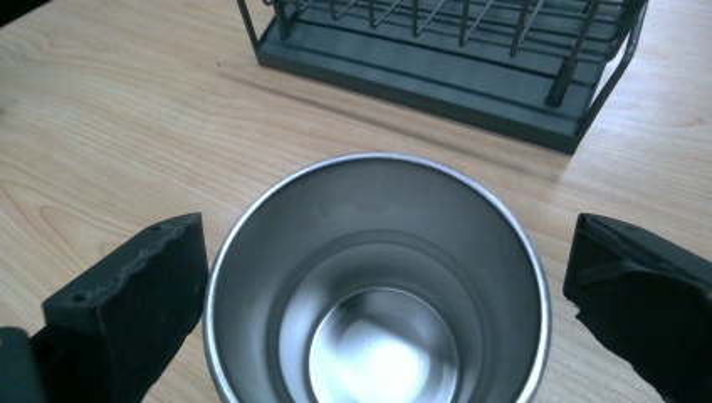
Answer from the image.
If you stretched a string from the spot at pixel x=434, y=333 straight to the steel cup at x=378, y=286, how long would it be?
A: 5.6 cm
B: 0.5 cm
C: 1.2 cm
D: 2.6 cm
D

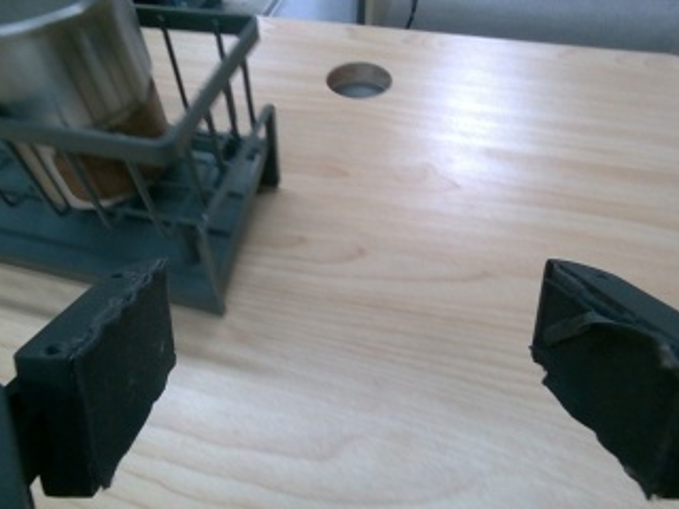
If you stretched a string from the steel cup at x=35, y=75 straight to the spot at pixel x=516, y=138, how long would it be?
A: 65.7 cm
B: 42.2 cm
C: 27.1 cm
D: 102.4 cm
C

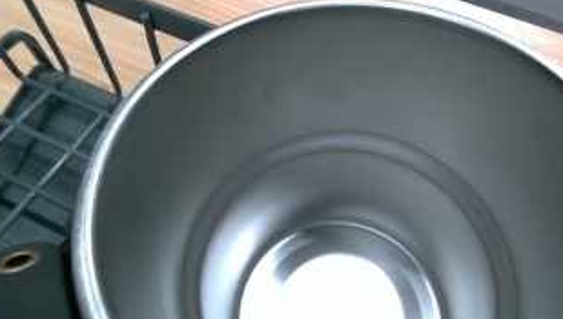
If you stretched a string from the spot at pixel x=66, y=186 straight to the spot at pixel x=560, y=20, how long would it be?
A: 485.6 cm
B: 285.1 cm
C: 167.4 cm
C

